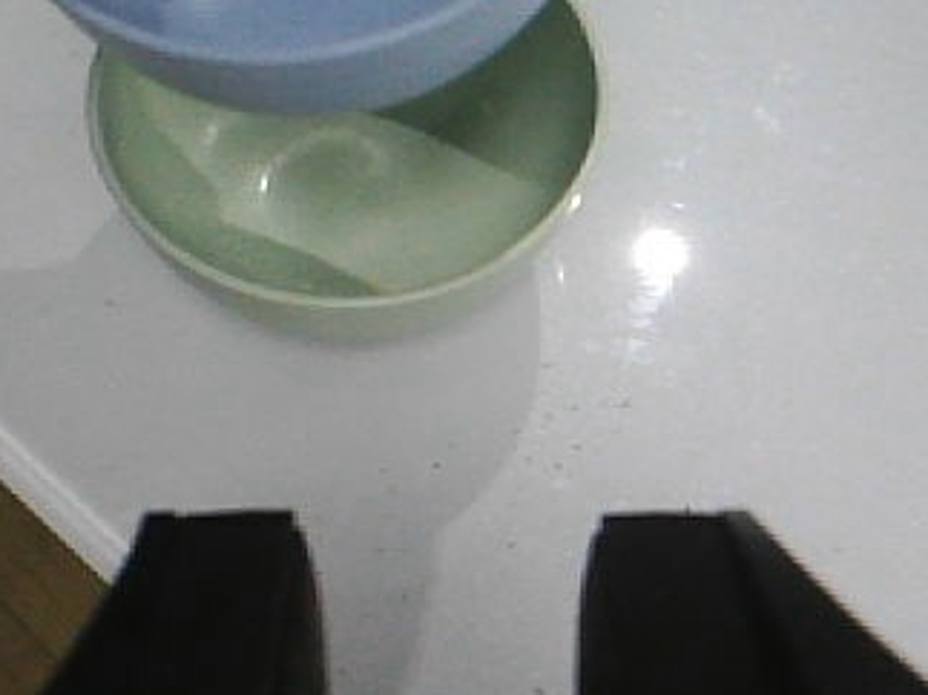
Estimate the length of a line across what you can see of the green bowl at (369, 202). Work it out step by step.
Physical size: about 11.9 cm
Edges: (119, 195), (592, 133)
Size in pixels = sqrt((592 - 119)^2 + (195 - 133)^2) = 477 px
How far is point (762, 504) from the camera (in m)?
0.37
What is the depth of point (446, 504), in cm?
36.5
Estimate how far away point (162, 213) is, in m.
0.37
